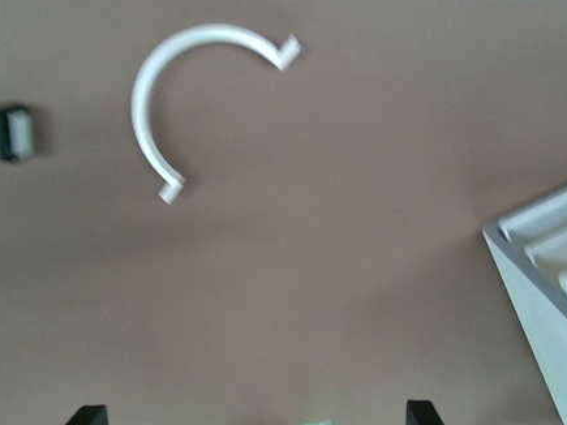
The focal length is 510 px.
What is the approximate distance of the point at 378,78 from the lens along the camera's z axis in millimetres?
486

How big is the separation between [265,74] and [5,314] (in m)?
0.388

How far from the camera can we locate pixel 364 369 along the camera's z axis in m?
0.618

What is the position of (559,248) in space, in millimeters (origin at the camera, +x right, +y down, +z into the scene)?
(263, 34, 472)

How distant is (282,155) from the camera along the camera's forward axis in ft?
1.673

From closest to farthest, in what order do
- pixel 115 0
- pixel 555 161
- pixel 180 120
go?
pixel 115 0 → pixel 180 120 → pixel 555 161

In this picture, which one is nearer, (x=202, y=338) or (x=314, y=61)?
(x=314, y=61)

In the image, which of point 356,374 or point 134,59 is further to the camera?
point 356,374

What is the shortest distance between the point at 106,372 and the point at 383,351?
334mm

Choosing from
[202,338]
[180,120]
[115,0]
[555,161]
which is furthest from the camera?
[202,338]

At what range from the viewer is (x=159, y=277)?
55.4 centimetres

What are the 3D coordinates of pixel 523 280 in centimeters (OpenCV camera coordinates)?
(22.9, 6.5, 47.4)

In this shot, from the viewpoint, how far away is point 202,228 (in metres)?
0.535

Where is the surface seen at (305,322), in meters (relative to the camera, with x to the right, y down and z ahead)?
(0.026, 0.129, 0.587)

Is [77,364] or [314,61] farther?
[77,364]

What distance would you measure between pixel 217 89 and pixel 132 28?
91mm

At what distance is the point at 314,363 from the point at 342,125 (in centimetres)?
29.0

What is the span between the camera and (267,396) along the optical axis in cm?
62.5

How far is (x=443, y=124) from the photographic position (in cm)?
50.6

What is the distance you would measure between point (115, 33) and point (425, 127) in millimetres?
307

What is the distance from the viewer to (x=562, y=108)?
50.6 cm

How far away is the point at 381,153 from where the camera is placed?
514 mm

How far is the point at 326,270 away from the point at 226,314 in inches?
4.95
